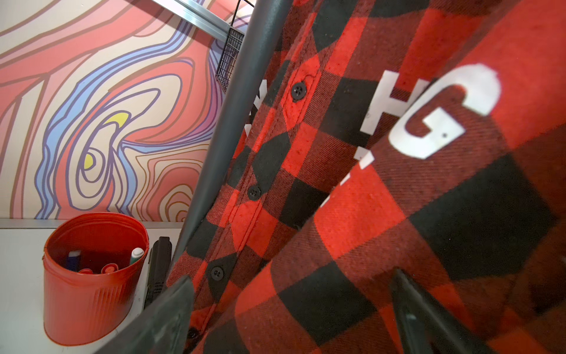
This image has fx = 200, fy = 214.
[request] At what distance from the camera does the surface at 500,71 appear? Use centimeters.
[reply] about 7.1 cm
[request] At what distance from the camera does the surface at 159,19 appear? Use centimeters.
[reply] about 33.6 cm
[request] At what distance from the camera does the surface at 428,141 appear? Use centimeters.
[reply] about 8.2 cm
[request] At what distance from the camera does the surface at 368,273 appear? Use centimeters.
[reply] about 9.3 cm
